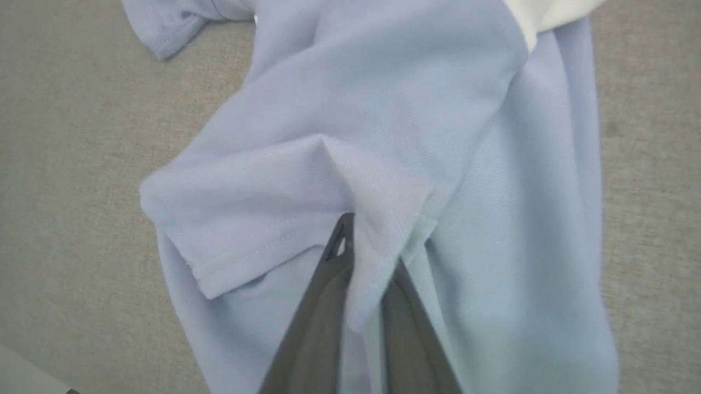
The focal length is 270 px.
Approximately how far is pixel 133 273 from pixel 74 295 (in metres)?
0.056

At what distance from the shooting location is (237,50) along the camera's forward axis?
0.555 ft

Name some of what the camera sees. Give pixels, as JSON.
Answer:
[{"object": "garment", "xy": [350, 137]}]

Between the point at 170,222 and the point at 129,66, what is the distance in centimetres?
13.7

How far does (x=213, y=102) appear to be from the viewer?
0.539ft

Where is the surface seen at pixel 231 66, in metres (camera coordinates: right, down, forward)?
(-0.075, -0.081, 0.167)

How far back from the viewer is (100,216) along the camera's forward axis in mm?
171

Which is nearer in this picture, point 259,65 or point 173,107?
point 259,65

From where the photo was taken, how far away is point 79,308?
168 mm

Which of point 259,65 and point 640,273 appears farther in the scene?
point 259,65

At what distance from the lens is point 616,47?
12.6cm

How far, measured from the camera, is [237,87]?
0.163 m

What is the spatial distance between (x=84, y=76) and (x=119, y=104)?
56 mm

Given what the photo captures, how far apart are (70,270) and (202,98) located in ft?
0.486

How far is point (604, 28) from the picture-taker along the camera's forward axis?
0.128 meters

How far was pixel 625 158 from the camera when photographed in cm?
11.5

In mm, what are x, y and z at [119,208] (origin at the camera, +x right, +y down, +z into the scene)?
(-149, 8, 168)

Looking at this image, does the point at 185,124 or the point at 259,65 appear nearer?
the point at 259,65
